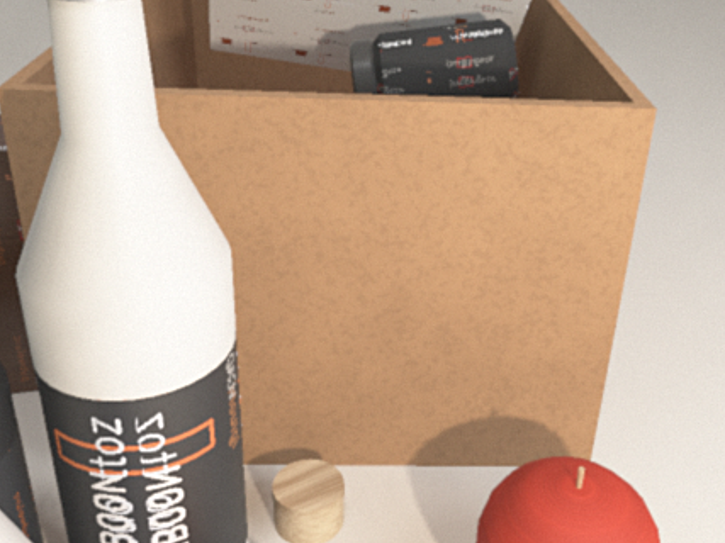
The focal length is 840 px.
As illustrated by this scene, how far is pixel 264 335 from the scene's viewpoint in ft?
1.465

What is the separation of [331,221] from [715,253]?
1.467 feet

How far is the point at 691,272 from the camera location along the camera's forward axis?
2.269ft

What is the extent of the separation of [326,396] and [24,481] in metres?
0.165

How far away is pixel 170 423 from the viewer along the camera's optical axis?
0.316m

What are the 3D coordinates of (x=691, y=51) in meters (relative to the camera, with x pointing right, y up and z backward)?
(0.528, 0.352, -1.306)

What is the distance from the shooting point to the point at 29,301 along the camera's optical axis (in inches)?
11.68

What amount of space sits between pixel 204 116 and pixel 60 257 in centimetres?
12.2

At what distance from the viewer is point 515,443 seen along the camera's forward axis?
483mm

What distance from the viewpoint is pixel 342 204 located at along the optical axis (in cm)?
40.8

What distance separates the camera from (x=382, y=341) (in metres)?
0.448

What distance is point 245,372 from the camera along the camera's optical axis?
18.06 inches

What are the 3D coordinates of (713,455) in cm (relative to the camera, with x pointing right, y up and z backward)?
(21.1, -11.1, -50.1)

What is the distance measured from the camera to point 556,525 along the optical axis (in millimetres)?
357

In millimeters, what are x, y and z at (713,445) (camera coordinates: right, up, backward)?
(215, -106, -509)
